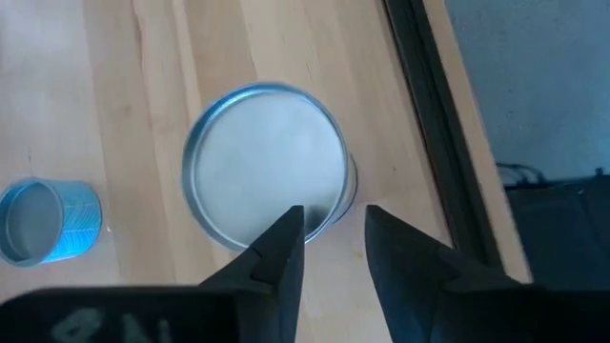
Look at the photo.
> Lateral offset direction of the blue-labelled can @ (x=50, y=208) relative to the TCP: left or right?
Left
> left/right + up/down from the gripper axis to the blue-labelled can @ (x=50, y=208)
20.3 centimetres to the left / 5.3 centimetres down
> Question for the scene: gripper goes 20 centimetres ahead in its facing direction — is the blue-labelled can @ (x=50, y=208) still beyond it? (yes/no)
No
